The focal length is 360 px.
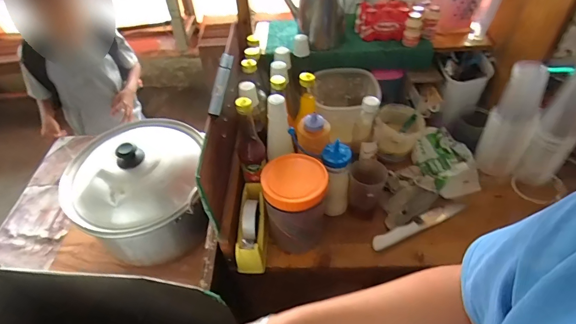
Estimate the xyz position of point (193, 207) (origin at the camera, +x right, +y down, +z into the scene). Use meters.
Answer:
(-0.194, 0.093, 0.744)

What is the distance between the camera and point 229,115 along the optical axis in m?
0.819

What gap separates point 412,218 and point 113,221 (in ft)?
2.078

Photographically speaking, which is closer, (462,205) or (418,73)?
(462,205)

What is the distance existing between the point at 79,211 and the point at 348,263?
1.854 ft

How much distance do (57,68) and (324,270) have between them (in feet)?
3.592

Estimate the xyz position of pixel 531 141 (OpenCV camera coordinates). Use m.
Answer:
(0.511, -0.043, 0.764)

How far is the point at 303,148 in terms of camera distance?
764 mm

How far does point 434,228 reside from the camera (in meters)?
0.788

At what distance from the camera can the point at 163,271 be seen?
2.799 ft

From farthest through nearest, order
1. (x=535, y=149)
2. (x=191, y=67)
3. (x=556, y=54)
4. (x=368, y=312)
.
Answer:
(x=191, y=67), (x=535, y=149), (x=556, y=54), (x=368, y=312)

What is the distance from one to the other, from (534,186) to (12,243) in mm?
1268

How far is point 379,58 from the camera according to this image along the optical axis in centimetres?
94.4

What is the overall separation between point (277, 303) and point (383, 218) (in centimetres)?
30.4

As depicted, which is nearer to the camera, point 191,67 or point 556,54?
point 556,54

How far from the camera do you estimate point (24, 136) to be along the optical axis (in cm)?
218.5

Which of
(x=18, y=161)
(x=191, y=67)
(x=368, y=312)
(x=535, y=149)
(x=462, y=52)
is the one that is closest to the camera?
(x=368, y=312)

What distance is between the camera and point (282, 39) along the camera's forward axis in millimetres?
1000

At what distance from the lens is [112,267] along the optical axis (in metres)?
0.867

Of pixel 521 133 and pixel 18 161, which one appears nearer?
pixel 521 133

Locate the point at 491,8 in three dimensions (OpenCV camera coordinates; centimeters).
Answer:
(49.5, -37.1, 88.4)

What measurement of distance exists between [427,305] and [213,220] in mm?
391

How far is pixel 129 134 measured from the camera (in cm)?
87.2
